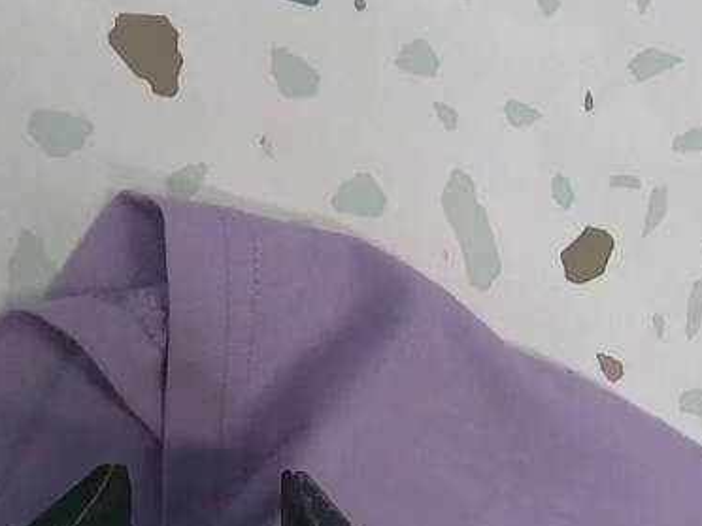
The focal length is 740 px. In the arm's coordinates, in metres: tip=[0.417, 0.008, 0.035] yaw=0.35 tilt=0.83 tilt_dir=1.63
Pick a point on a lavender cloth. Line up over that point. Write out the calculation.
Lavender cloth: pixel (214, 349)
Where the gripper would land: (182, 468)
Gap right in the image: about 0.007 m
Gap up in the image: about 0.027 m
Image right, in the arm's axes = (cos(yaw), sin(yaw)) = (cos(0.35), sin(0.35)) = (0.939, 0.343)
Image up, in the arm's axes = (-sin(yaw), cos(yaw)) = (-0.343, 0.939)
Move = gap right * image right + gap up * image up = 0.007 * (0.939, 0.343) + 0.027 * (-0.343, 0.939) = (-0.003, 0.028) m
Target = tip + move = (0.417, 0.008) + (-0.003, 0.028) = (0.414, 0.036) m
Length of the move = sqrt((-0.003)^2 + 0.028^2) = 0.028 m
Lined up to begin with (within 0.02 m)? 0.028 >= 0.02, so no
